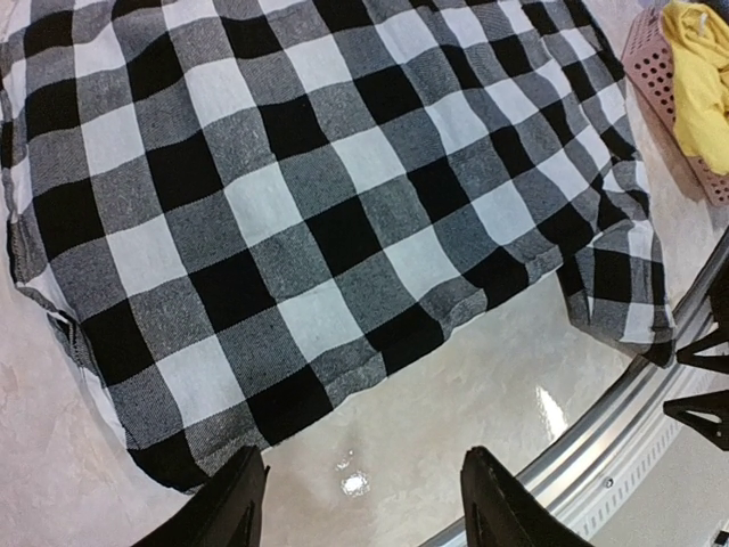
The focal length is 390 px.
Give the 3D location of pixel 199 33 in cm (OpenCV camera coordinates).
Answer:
(-10.6, -15.4, 20.7)

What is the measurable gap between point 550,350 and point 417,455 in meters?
0.134

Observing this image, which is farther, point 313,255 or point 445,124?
point 445,124

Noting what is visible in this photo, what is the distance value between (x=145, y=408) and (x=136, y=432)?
1.6 cm

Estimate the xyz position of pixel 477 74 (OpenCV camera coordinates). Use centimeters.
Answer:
(9.8, -16.3, 28.9)

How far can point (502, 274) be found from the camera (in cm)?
24.5

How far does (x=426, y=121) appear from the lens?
261mm

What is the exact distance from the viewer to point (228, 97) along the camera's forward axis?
0.699 ft

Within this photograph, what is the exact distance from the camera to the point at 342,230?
23.5 cm

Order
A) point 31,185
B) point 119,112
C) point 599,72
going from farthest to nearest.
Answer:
point 599,72
point 119,112
point 31,185

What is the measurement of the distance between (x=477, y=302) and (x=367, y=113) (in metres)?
0.145

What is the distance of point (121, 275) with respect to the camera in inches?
7.38

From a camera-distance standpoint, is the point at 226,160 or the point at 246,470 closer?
the point at 246,470

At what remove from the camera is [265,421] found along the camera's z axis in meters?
0.187

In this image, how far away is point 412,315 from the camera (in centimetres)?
23.4

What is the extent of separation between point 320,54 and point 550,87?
0.219 metres

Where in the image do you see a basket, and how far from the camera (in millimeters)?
(661, 68), 329 millimeters

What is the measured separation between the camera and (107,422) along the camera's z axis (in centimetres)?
17.5
